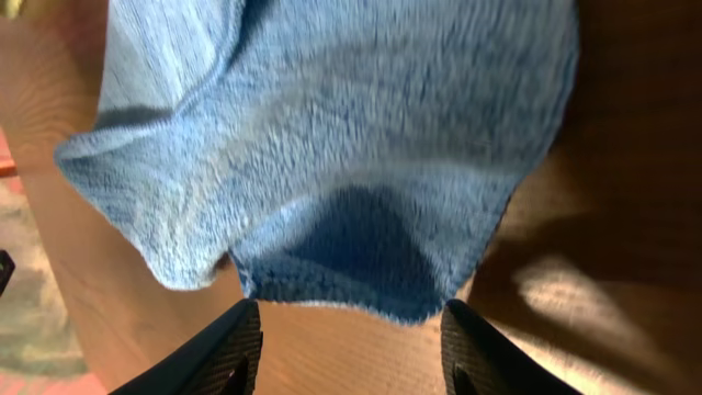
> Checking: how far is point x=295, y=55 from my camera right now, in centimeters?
Roughly 11.0 cm from the viewpoint.
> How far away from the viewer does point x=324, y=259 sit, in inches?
Around 4.7 in.
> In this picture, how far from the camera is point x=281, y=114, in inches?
I'd say 4.6 in.
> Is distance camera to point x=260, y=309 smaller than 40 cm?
yes
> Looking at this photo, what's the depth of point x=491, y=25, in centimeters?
Close to 7.5 cm.
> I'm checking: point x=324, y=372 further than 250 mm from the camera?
no
